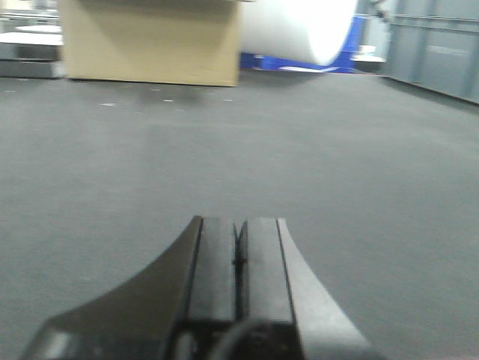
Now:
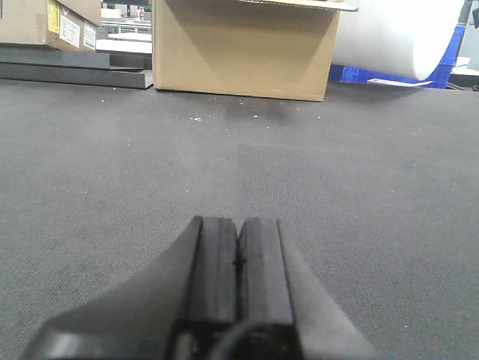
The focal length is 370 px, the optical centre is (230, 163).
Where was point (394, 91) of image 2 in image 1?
[301, 76]
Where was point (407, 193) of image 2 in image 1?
[291, 155]
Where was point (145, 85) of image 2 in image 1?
[57, 76]
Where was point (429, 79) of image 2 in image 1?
[334, 65]
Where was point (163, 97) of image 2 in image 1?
[76, 85]
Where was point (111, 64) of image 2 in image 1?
[20, 55]
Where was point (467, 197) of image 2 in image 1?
[338, 156]
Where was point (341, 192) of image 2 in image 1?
[236, 158]
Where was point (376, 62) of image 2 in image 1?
[281, 50]
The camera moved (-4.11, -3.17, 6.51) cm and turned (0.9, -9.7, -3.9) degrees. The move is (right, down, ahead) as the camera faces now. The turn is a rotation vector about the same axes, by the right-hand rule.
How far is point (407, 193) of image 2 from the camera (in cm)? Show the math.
In image 1: (291, 155)
Lens distortion: small
Without the rotation = (291, 155) rotated by (-0.9, 9.7, 3.9) degrees = (358, 167)
Parallax in x = 358 - 407 = -49 px
Pixels from centre = 358 - 230 = 128 px
Depth = (focal length * move right - pixels from centre * move ahead) / parallax = (370 * (-4.11) - 128 * 6.51) / (-49) = (-1520.7 - 833.28) / (-49) = -2353.98 / (-49) = 48.0 cm
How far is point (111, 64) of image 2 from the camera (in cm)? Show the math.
In image 1: (20, 55)
Lens distortion: small
Without the rotation = (20, 55) rotated by (-0.9, 9.7, 3.9) degrees = (104, 58)
Parallax in x = 104 - 111 = -7 px, too small to triangulate
Depth ≈ 94.1 cm
